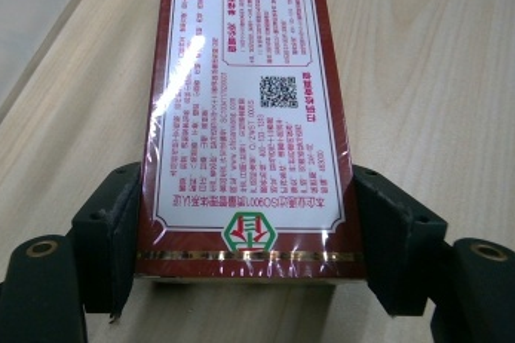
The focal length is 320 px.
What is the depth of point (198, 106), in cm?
8.6
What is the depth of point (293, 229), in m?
0.07
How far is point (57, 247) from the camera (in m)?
0.06
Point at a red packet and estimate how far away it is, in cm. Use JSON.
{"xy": [250, 213], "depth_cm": 7.6}
